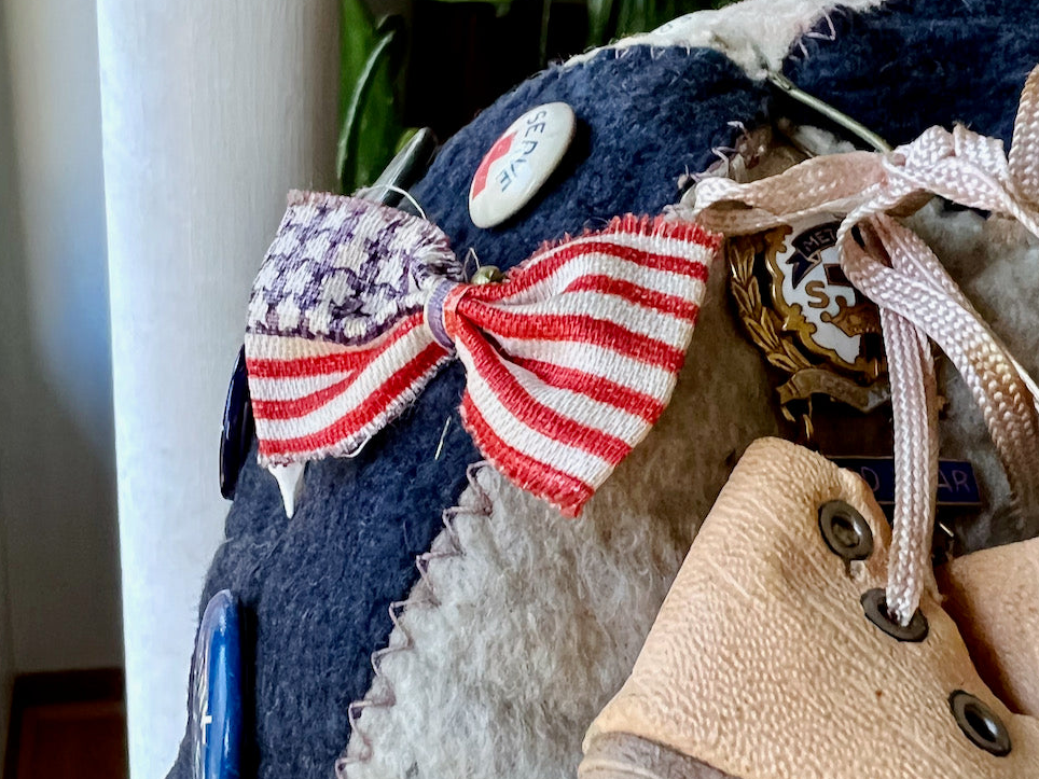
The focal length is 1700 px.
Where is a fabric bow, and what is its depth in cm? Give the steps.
Location: (504, 335)
Opposite edges: (248, 331), (687, 344)
Apparent span = √((687 − 248)² + (344 − 331)²) = 439 px
Actual span ≈ 4.8 cm
Distance from the camera = focal length × actual span ÷ apparent span = 1700 × 4.8 ÷ 439 = 18.6 cm
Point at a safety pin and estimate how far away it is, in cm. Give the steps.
Location: (822, 107)
Opposite edges: (756, 57), (891, 151)
Apparent span = √((891 − 756)² + (151 − 57)²) = 165 px
Actual span ≈ 1.9 cm
Distance from the camera = focal length × actual span ÷ apparent span = 1700 × 1.9 ÷ 165 = 19.6 cm
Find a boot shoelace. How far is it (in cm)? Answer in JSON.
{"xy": [956, 320], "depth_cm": 18.4}
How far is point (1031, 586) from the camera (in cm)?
17.6
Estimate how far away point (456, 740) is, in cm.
18.0
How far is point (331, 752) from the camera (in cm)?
18.8
